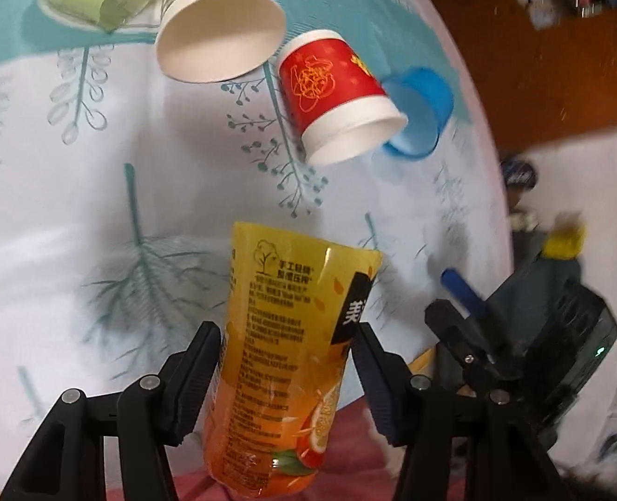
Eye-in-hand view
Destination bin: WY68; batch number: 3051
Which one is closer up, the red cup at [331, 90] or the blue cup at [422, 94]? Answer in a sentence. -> Of the red cup at [331, 90] and the blue cup at [422, 94], the shallower in depth is the red cup.
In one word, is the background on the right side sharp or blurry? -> Blurry
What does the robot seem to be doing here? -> Picking up or placing a container
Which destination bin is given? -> WY68
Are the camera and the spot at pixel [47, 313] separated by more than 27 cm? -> no
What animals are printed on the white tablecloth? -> None, it has plant designs
